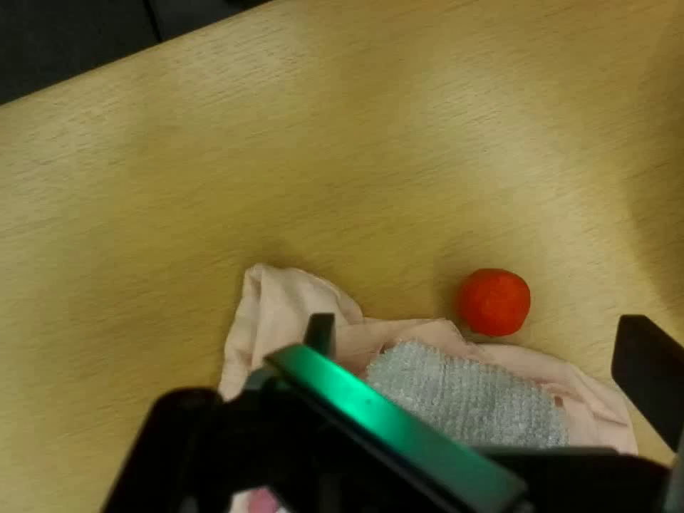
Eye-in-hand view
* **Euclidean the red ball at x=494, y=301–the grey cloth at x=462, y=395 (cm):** 9
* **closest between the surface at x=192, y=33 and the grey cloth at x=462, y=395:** grey cloth at x=462, y=395
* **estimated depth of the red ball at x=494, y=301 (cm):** 33
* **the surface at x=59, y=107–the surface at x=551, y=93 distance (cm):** 34
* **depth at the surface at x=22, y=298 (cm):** 37
